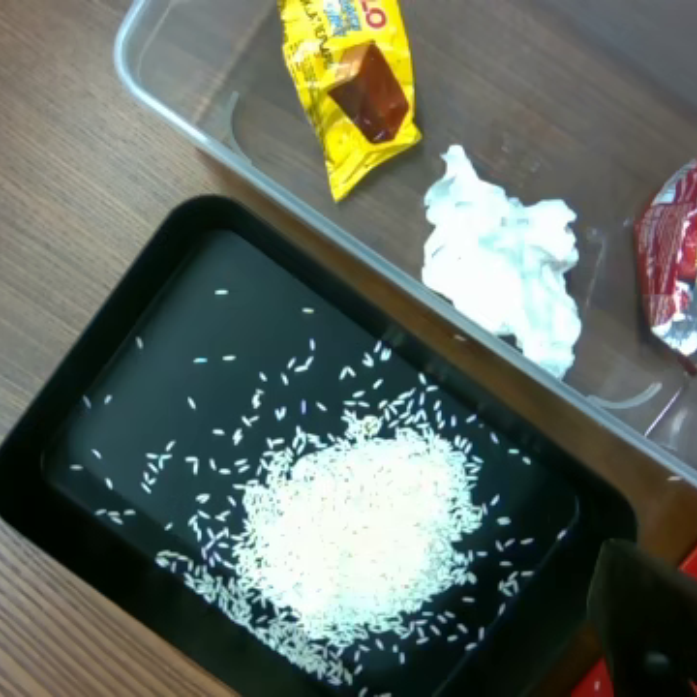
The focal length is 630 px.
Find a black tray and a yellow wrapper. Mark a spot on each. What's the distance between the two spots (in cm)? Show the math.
Black tray: pixel (221, 297), depth ~ 33.0 cm
Yellow wrapper: pixel (345, 39), depth ~ 27.2 cm
Offset in the image plane ~ 12.3 cm
Depth offset = 33.0 - 27.2 = 5.8 cm
Distance = sqrt(offset in the image plane**2 + depth offset**2) = sqrt(12.3**2 + 5.8**2) = 13.6 cm
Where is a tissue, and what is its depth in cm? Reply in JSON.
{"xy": [500, 244], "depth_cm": 29.5}
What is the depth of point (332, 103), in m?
0.289
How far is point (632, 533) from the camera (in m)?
0.295
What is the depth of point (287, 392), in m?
0.331
